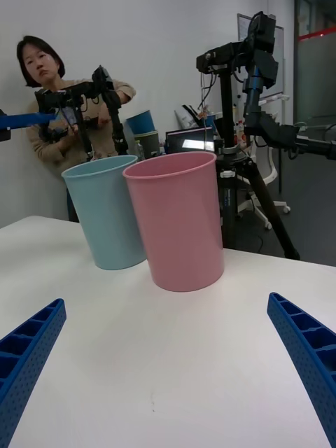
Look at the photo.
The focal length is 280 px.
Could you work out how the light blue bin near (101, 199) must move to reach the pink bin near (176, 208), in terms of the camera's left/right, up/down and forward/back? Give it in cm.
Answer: right: 14 cm, down: 2 cm, back: 11 cm
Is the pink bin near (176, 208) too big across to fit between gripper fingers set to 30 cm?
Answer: no
